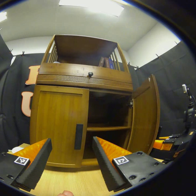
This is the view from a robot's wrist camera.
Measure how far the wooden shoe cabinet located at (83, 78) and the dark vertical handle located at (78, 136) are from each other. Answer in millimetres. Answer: 327
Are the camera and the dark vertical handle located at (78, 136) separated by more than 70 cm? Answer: no
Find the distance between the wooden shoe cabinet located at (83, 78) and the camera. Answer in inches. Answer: 17.5
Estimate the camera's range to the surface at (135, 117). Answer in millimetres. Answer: 484
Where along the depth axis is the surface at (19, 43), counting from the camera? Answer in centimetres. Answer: 105.2
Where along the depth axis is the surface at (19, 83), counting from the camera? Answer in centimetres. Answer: 70.0
